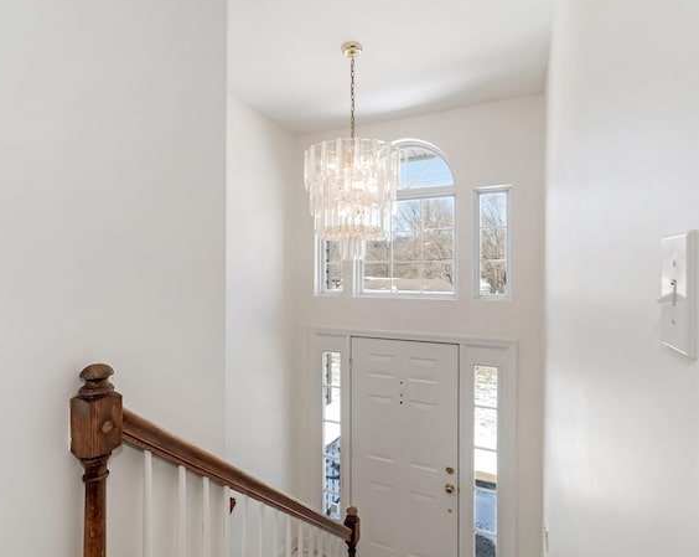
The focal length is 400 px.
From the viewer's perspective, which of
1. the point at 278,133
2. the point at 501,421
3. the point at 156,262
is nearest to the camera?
the point at 156,262

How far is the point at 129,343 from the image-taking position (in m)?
0.97

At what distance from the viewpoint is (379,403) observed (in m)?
3.41

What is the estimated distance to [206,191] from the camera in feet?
3.93

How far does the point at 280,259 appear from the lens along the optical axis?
11.7 feet

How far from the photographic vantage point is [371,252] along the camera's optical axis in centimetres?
359

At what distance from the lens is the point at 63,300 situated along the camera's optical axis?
828 millimetres

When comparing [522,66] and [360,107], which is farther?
[360,107]

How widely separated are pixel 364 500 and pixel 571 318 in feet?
9.30

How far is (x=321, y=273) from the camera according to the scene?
377 centimetres

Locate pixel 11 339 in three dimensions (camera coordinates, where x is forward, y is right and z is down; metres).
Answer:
(0.74, -0.62, 0.11)

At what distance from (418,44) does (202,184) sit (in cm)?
176

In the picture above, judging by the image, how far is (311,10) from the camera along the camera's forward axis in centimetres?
206

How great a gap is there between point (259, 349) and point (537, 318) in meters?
2.16

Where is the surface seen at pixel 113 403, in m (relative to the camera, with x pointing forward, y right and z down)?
(0.86, -0.50, 0.27)

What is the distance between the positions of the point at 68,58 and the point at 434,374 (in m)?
2.96

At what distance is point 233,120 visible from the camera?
9.85 feet

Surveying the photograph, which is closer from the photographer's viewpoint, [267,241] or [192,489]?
[192,489]

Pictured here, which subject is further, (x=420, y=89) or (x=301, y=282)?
(x=301, y=282)

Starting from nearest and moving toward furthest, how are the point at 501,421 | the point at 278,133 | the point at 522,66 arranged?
1. the point at 522,66
2. the point at 501,421
3. the point at 278,133

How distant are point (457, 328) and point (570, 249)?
1855mm

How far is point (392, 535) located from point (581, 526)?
8.93ft

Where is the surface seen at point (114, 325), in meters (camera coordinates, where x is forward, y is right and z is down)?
(0.93, -0.54, 0.11)
